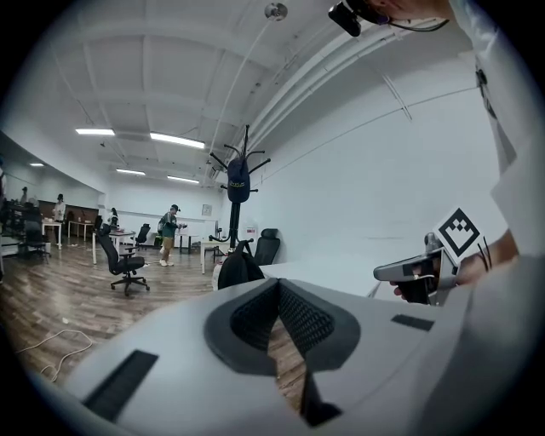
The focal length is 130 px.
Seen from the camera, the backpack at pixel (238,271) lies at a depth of 58cm.
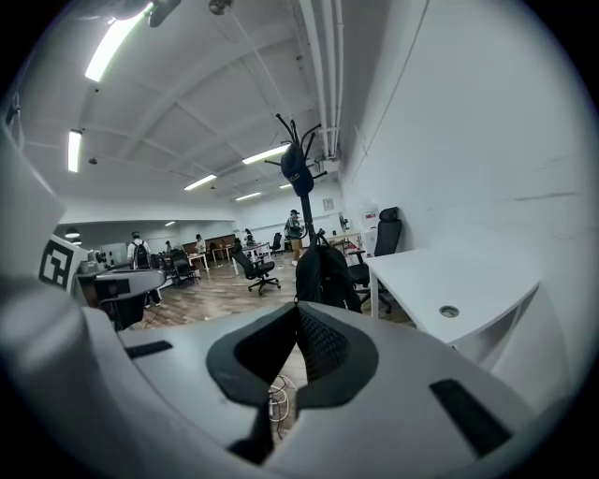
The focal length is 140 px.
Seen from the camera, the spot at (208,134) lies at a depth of 243cm.
